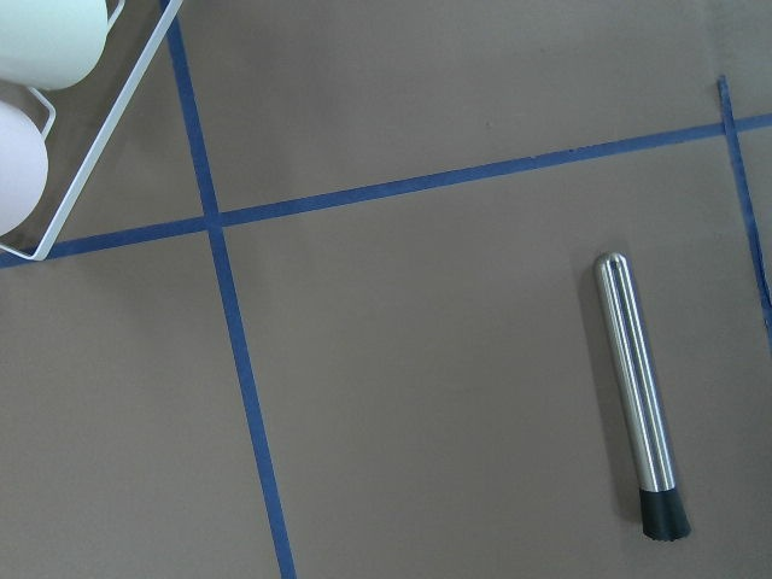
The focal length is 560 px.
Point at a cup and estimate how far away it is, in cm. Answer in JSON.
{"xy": [22, 141], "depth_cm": 27.2}
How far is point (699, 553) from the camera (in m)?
0.43
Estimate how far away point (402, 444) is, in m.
0.40
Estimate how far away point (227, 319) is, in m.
0.38
